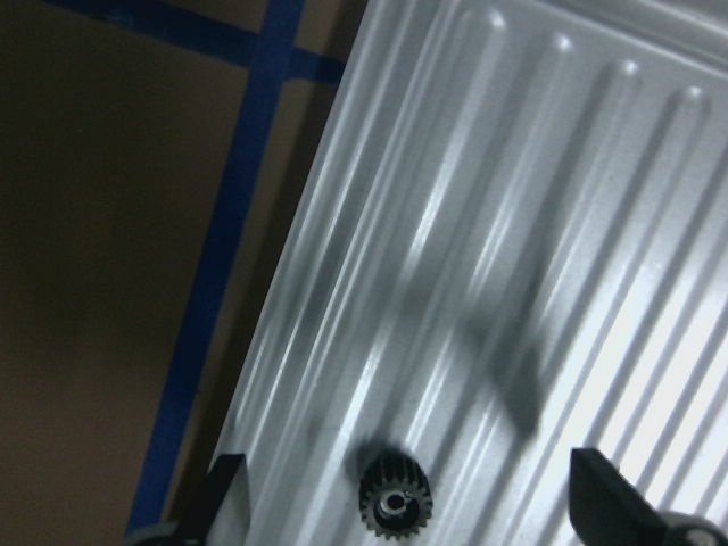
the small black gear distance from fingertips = 0.4 inches.
